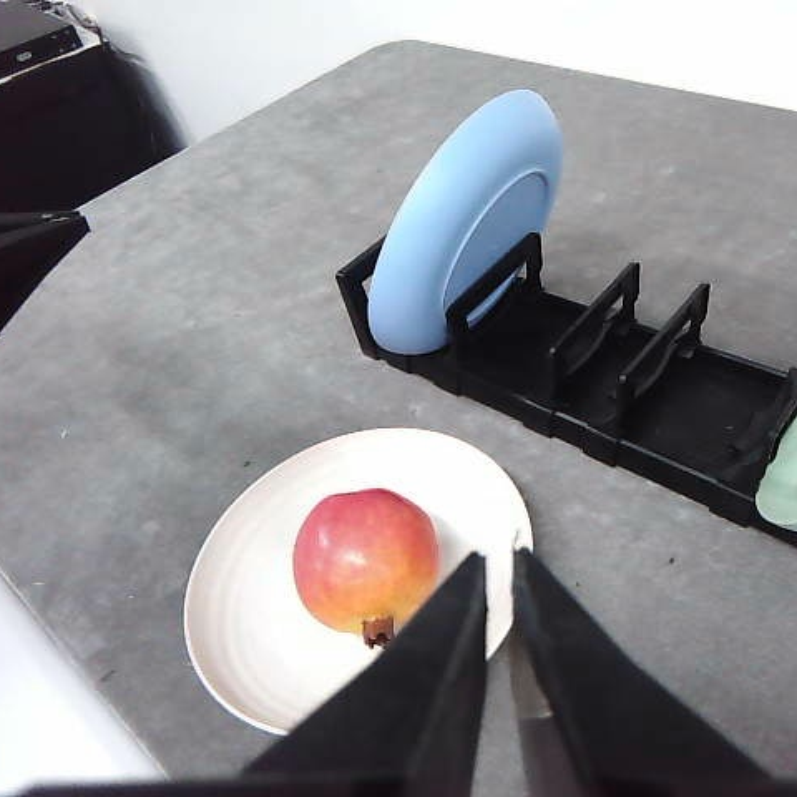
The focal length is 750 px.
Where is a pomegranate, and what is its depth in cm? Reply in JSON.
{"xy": [364, 557], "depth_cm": 38.0}
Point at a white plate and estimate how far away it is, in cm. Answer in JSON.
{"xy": [259, 606], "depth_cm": 43.9}
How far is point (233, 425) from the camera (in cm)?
56.0
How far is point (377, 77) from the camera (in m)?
0.98
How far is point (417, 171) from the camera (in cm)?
79.4
